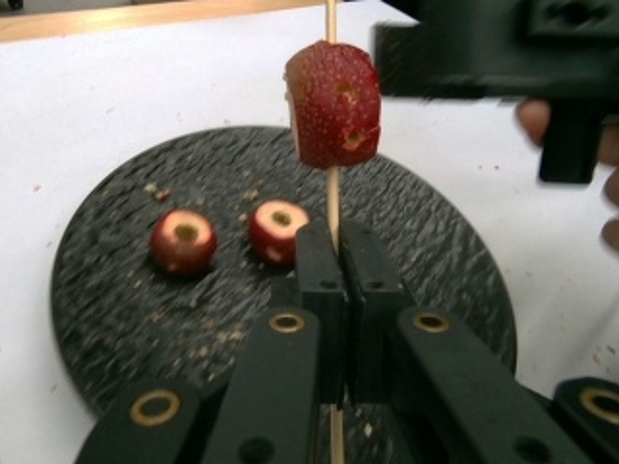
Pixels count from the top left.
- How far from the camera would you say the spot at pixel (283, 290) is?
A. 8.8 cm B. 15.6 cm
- A.
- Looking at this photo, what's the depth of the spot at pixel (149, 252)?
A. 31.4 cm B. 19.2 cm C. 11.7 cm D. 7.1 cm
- B.
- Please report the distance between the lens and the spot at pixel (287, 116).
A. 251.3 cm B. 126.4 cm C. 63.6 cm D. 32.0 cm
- D.
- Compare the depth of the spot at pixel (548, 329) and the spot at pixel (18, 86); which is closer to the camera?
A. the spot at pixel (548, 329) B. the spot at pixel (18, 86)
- A.
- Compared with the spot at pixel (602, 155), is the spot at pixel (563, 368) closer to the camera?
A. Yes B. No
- B.
